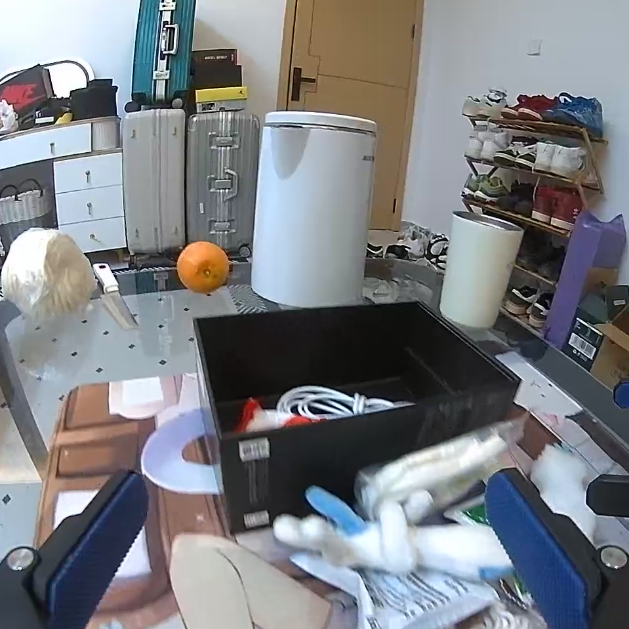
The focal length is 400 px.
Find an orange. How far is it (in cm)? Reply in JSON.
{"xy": [201, 262], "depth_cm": 44.4}
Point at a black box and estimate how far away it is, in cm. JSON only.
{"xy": [394, 351], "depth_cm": 32.3}
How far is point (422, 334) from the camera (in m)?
0.309
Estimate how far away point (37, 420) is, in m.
0.253
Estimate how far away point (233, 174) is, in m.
1.748
